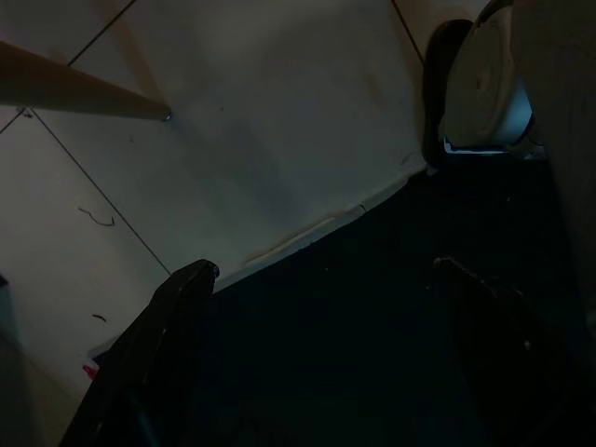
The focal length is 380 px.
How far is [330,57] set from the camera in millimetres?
531

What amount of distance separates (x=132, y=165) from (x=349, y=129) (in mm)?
344

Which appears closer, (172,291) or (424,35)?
(172,291)

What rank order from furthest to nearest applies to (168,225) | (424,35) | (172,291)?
(168,225)
(424,35)
(172,291)

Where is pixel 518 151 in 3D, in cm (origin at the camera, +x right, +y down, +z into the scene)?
(13.9, -4.6, 24.2)

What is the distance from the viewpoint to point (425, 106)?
0.537m

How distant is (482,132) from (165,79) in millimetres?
464

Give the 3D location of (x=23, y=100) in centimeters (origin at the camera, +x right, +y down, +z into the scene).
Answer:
(-19.3, -8.5, 26.2)

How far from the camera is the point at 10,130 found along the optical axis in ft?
1.918

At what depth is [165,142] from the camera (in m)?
0.586

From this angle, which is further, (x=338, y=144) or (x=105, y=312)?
(x=105, y=312)

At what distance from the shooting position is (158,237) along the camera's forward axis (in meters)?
0.642

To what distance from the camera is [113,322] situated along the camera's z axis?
708 millimetres

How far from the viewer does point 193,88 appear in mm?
555

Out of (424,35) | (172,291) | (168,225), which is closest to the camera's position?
(172,291)

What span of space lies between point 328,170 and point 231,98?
179 mm

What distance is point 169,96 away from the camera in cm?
56.0

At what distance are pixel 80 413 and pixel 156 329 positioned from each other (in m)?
0.018

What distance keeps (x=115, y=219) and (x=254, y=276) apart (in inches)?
9.87

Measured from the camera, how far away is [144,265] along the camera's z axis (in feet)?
2.172

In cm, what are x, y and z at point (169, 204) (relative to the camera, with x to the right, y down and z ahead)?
(-21.6, -3.0, 62.1)

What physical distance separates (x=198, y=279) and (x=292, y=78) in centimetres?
50.0
